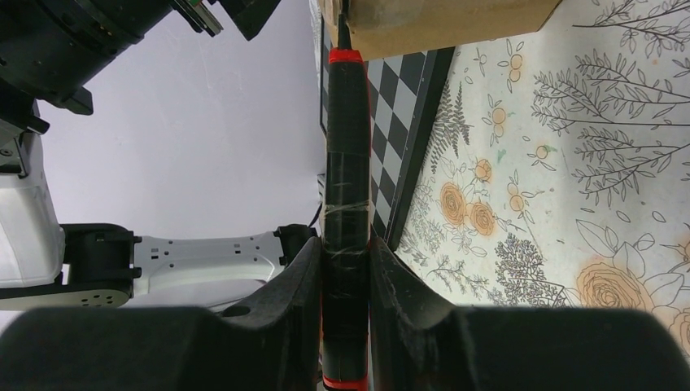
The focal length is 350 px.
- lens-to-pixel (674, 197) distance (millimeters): 150
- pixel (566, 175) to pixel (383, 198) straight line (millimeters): 235
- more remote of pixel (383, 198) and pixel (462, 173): pixel (383, 198)
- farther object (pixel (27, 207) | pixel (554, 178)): pixel (27, 207)
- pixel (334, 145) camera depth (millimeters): 132
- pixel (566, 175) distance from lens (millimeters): 198
